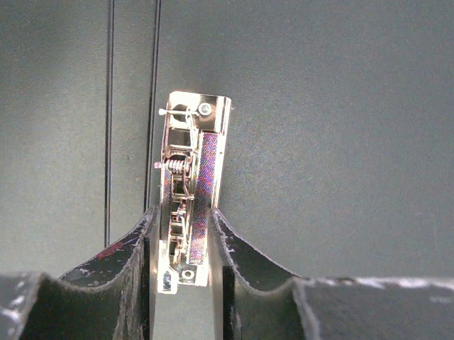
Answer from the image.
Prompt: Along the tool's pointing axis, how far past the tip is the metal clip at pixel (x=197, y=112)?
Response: 31mm

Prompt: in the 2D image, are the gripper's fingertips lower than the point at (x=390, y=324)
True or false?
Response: false

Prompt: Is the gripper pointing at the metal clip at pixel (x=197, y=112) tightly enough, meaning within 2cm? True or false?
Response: false

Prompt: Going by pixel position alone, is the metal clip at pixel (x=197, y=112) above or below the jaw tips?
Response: above

